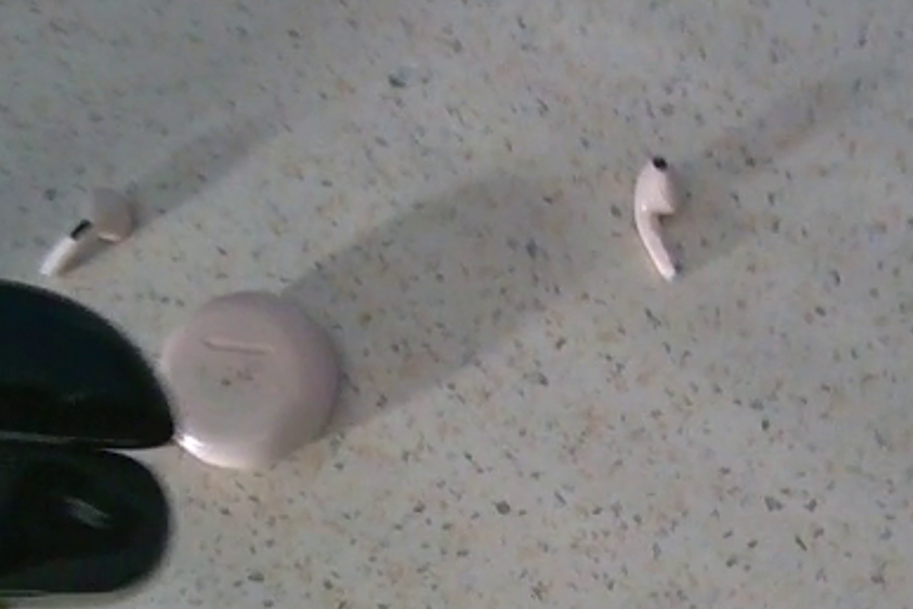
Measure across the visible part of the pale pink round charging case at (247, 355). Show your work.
True size ≈ 4.8 cm
Opposite edges: (233, 293), (272, 463)
Apparent size = √((272 − 233)² + (463 − 293)²) = 174 px
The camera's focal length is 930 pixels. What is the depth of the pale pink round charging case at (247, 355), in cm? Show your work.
Distance from the camera = focal length × true size / apparent size = 930 × 4.8 / 174 = 25.7 cm
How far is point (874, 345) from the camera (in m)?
0.247
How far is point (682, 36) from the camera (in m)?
0.276
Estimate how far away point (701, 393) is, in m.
0.250
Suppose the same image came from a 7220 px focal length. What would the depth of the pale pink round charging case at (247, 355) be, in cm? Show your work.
Distance from the camera = focal length × true size / apparent size = 7220 × 4.8 / 174 = 199.2 cm
